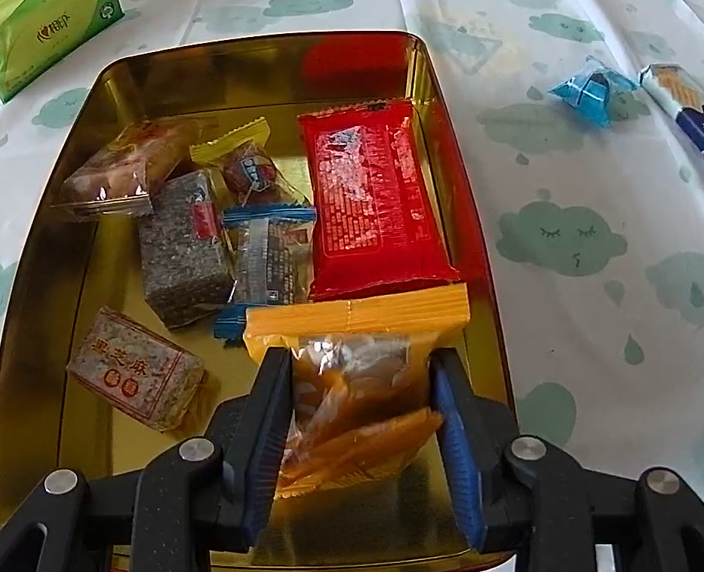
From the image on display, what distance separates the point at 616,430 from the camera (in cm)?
17.0

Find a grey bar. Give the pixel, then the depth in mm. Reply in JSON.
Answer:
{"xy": [183, 252], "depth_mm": 179}

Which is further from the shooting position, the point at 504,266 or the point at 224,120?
the point at 224,120

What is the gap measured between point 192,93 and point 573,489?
0.841ft

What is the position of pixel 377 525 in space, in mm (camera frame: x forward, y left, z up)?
(157, -9, -90)

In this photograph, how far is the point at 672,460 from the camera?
160 mm

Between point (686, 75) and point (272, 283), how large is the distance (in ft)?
1.113

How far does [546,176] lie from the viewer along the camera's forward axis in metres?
0.233

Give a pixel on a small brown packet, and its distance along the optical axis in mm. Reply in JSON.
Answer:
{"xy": [134, 365], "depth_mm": 160}

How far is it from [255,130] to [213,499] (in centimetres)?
18.9

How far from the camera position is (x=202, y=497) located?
0.072 metres

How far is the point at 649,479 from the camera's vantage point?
0.065 m

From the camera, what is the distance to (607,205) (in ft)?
0.734

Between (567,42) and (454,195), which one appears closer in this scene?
(454,195)

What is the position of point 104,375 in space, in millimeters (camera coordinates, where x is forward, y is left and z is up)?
(157, 93, -36)

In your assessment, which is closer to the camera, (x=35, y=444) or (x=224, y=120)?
(x=35, y=444)

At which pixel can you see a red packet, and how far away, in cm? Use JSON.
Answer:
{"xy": [372, 207], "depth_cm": 20.3}

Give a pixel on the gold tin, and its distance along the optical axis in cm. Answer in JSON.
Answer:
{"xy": [25, 320], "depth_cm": 15.1}

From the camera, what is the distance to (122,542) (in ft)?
0.220

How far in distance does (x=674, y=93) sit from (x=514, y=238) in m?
0.188

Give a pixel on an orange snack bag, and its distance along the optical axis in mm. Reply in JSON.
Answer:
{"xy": [357, 380], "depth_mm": 107}

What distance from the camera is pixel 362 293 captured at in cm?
18.9
